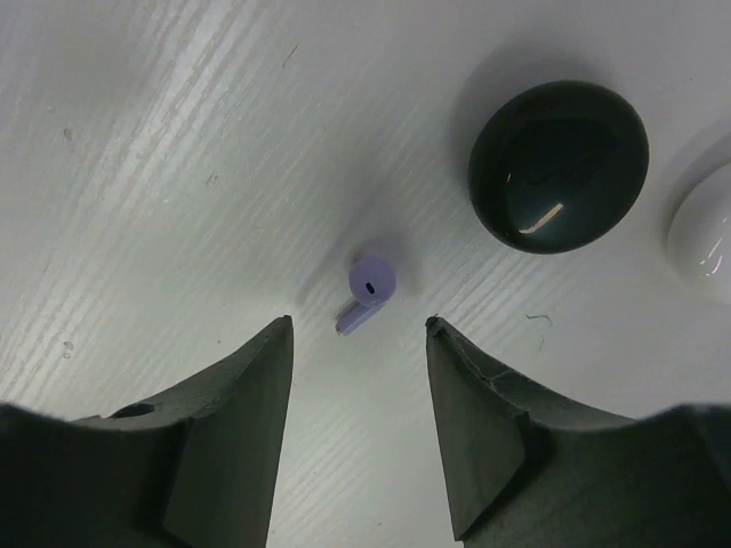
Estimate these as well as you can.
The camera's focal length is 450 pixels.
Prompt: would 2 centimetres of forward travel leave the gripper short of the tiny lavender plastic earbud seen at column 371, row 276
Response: no

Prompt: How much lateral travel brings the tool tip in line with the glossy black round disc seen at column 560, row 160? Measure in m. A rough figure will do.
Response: right: 0.05 metres

